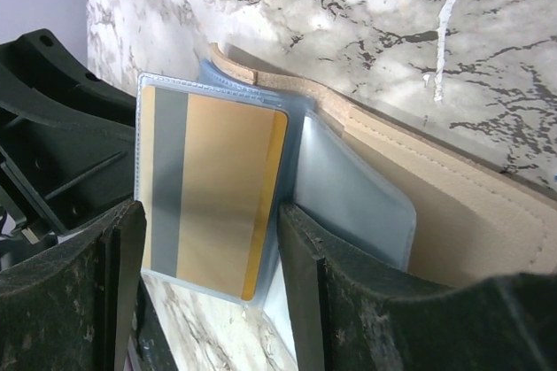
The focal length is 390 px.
- Would denying that the empty sleeve at pixel (354, 194) is to the left of the gold credit card at pixel (218, 185) be a mistake?
(A) yes
(B) no
- (B)
- A tool is carried from the empty sleeve at pixel (354, 194) straight over to the gold credit card at pixel (218, 185). Does it head right or left in the picture?
(A) left
(B) right
- (A)
- Suppose the tan cover at pixel (465, 220) gets flicked horizontally so it crosses the whole picture before leaving. Does it go left or right?
(A) right
(B) left
- (B)
- Which way, right or left, is the correct direction to pan the camera to centre the tan cover at pixel (465, 220)?
(A) right
(B) left
- (A)
